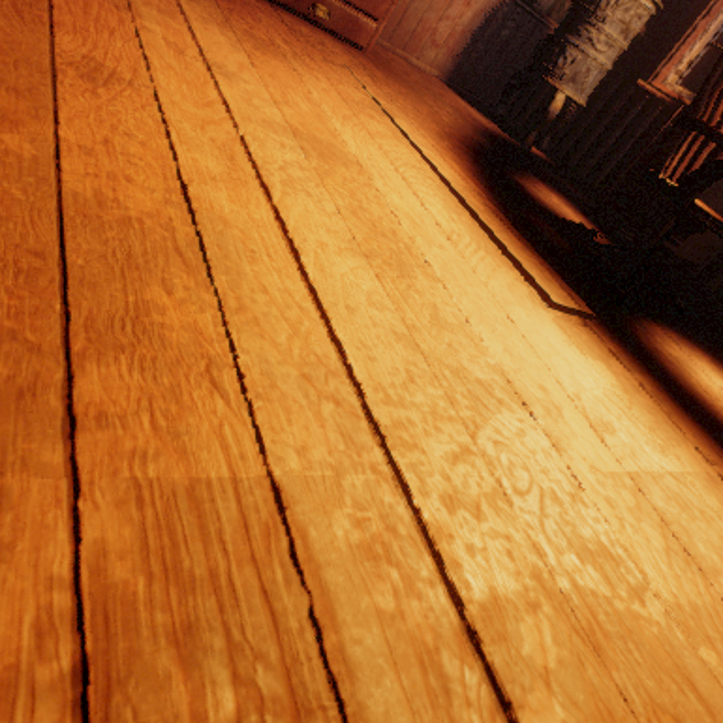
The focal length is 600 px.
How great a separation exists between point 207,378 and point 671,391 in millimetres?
1703

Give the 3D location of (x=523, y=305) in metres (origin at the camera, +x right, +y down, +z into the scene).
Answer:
(0.51, -0.19, 1.87)

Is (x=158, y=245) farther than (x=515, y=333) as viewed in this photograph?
No

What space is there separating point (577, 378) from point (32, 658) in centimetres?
144

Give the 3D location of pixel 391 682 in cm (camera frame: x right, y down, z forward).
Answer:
(4, 36, 74)

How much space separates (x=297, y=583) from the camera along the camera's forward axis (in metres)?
0.76

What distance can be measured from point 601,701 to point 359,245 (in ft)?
3.49

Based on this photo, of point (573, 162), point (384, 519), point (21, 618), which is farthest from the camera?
point (573, 162)

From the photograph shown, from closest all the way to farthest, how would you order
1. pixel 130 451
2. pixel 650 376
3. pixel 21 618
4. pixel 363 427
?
pixel 21 618
pixel 130 451
pixel 363 427
pixel 650 376

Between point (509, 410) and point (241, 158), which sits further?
point (241, 158)

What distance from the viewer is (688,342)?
8.75 feet

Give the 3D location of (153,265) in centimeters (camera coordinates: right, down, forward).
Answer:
(-36, -17, 103)

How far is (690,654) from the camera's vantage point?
1070 millimetres

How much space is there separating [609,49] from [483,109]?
104 cm

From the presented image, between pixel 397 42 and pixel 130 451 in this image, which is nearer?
pixel 130 451

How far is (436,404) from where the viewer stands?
47.2 inches

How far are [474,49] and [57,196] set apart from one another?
4594mm

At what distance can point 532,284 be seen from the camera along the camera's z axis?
6.69 ft

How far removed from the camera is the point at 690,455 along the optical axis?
1712mm

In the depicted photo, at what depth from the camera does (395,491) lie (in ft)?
3.16

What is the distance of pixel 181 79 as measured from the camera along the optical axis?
1709 millimetres

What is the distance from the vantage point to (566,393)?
1.57 metres

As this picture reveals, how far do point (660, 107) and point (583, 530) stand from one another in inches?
161
